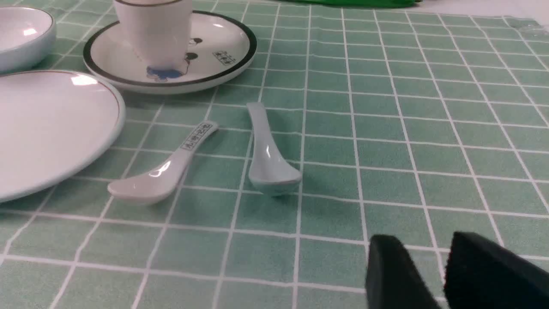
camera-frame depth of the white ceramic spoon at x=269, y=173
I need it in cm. 30.9 cm
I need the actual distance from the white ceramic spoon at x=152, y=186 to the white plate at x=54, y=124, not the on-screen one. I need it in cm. 13.6 cm
